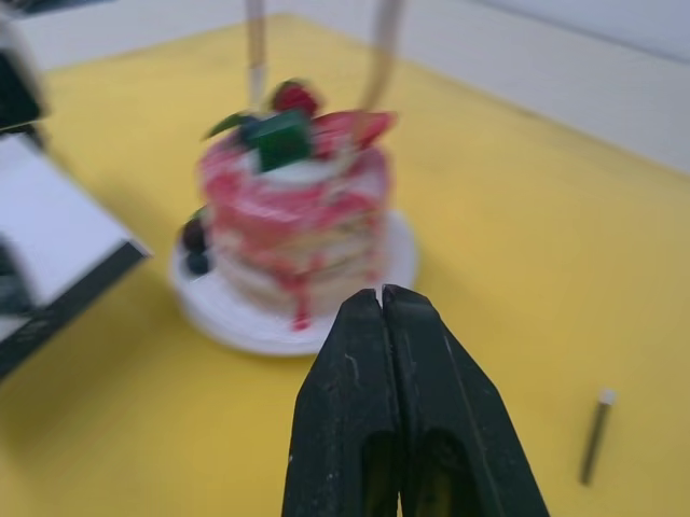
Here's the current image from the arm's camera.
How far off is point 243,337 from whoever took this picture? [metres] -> Close to 0.180 metres.
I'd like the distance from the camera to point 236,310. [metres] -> 0.185 metres or so.
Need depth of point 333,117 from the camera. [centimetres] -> The camera is 16.6 centimetres from point 333,117.
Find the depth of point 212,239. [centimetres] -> Roughly 18.0 centimetres from the viewpoint.
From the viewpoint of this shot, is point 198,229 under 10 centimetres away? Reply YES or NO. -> NO
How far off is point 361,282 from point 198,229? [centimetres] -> Just about 7.9 centimetres.
